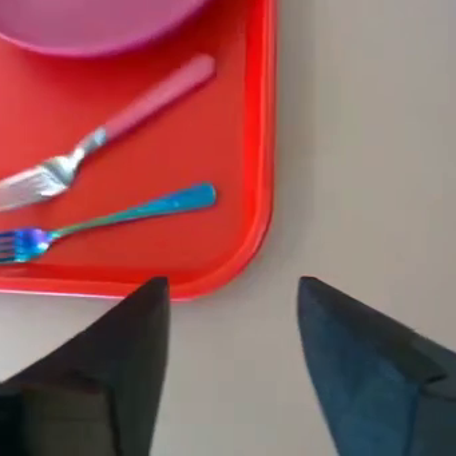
Sideways, where's the fork @ (18, 246) compared to the fingertips? No need to be exact. Left: 14 centimetres.
My hand camera: how far up or down to the handle @ (186, 79) from my aim? No need to be exact. Up: 4 centimetres.
The handle @ (186, 79) left of the gripper? True or false? True.
Tell me how much farther the gripper must advance to line up with the fork @ (18, 246). No need to be exact. Roughly 19 centimetres.
In the approach direction, what's the distance between the fingertips and the handle @ (186, 79)? No need to be exact. Roughly 25 centimetres.
